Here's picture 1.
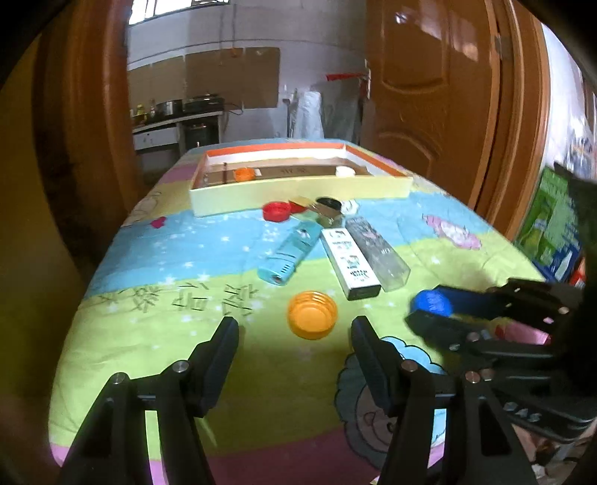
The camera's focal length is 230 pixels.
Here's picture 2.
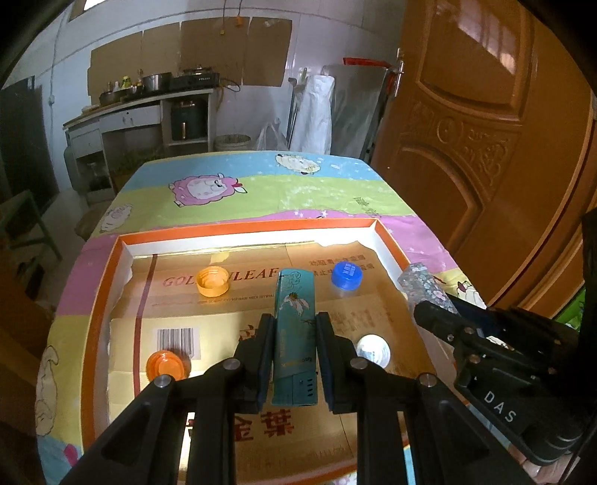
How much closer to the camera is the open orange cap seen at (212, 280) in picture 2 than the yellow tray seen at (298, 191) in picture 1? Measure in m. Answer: 0.061 meters
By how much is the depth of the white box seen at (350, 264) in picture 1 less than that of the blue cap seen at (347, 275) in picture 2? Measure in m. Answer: 0.046 meters
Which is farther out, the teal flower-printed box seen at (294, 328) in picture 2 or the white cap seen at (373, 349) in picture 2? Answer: the white cap
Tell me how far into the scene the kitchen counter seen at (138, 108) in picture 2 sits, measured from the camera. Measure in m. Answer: approximately 0.928 meters
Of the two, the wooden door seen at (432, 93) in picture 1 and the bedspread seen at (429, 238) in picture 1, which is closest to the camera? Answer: the bedspread
